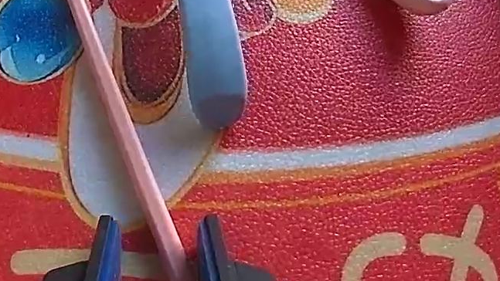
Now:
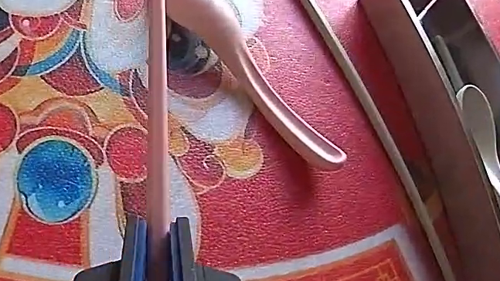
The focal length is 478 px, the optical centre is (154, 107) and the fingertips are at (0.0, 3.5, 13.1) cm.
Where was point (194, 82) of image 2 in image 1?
out of view
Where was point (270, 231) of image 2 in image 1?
[340, 98]
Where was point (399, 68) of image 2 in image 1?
out of view
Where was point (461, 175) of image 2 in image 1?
out of view
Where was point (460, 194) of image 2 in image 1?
out of view
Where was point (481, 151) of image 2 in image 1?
out of view
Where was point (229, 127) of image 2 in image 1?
out of view
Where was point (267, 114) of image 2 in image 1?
out of view
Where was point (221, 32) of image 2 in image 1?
out of view
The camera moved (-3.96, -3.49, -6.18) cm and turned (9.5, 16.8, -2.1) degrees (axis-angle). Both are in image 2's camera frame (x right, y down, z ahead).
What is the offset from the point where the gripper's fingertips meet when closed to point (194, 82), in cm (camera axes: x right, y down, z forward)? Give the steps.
Same point in image 1: out of view, so can't triangulate
Depth by eye ≈ 24.8 cm
Right of the camera = (x − centre x) × depth / focal length = (194 − 154) × 24.8 / 478 = 2.1 cm
Down from the camera = (y − centre y) × depth / focal length = (82 − 107) × 24.8 / 478 = -1.3 cm
From the fingertips = (right, down, depth) − fingertips = (2.1, -1.3, 24.8) − (0.0, 3.5, 13.1) = (2.1, -4.8, 11.7) cm
Between the fingers? no
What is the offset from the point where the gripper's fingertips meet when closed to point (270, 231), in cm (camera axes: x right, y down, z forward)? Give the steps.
Same point in image 1: (340, 98)
Lens distortion: large, but it mostly cancels out here
Corrected for the turn = (340, 98) rotated by (-9.5, -16.8, 2.1) degrees = (191, 180)
Disparity in x = 191 − 270 = -79 px
Pixels from centre = 191 − 154 = 37 px
Depth = (focal length × move right − pixels from centre × move ahead) / disparity = (478 × (-3.96) − 37 × (-6.18)) / (-79) = (-1892.88 − (-228.66)) / (-79) = -1664.22 / (-79) = 21.1 cm
Right of the camera ≈ 5.3 cm
Down from the camera ≈ 5.7 cm
From the fingertips = (right, down, depth) − fingertips = (5.3, 5.7, 21.1) − (0.0, 3.5, 13.1) = (5.3, 2.2, 8.0) cm
Between the fingers? no
